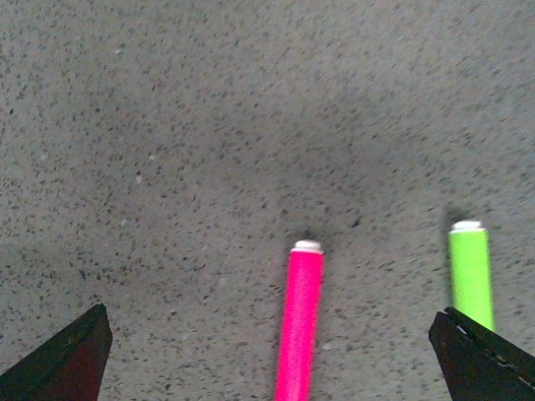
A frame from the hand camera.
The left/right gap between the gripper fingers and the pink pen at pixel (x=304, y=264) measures 1.0 inches right.
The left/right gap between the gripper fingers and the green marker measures 3.8 inches right.
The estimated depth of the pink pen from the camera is 7.0 inches.
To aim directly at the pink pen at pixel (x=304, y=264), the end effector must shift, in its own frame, down.
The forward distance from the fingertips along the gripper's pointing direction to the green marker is 2.4 inches.
